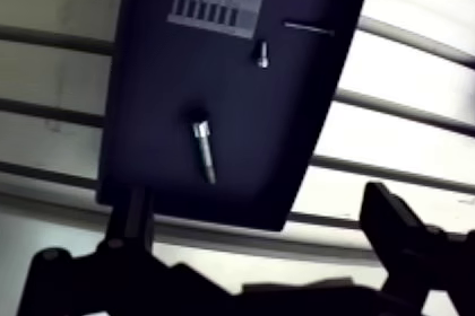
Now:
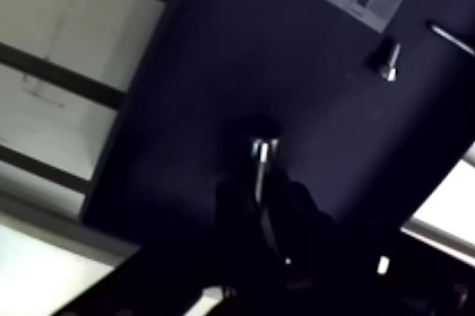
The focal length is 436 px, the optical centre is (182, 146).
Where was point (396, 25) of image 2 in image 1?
[260, 30]
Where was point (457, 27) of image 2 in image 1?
[307, 18]
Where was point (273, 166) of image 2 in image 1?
[208, 139]
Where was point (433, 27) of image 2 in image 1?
[285, 23]
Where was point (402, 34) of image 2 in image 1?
[266, 35]
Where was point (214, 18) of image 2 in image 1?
[145, 59]
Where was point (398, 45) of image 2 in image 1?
[264, 42]
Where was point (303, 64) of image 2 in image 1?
[208, 72]
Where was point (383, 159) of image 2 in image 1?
[288, 120]
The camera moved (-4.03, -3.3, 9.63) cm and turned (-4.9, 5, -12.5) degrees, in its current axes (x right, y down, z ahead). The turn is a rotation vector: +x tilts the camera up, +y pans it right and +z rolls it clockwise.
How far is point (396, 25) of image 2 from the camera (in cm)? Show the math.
In image 1: (260, 30)
Lens distortion: too large to triangulate
Depth ≈ 14.4 cm
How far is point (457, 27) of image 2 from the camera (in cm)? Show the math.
In image 1: (307, 18)
Lens distortion: too large to triangulate
Depth ≈ 14.1 cm
